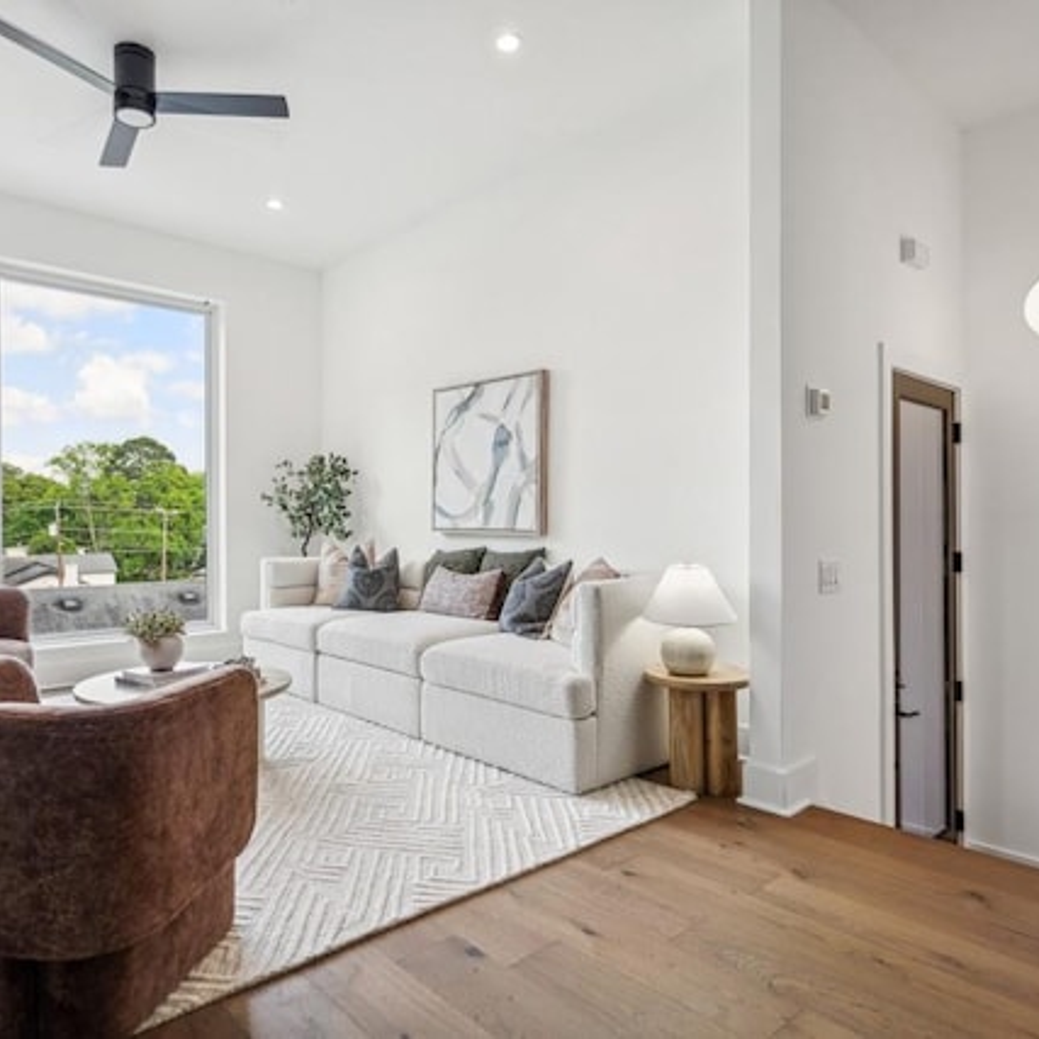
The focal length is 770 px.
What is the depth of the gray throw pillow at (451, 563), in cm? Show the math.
Endpoints: (422, 571), (485, 553)
True span ≈ 40.5 cm
Span in the image = √((485 - 422)² + (571 - 553)²) = 66 px
Depth = focal length · true span / span in the image = 770 · 40.5 / 66 = 472.5 cm
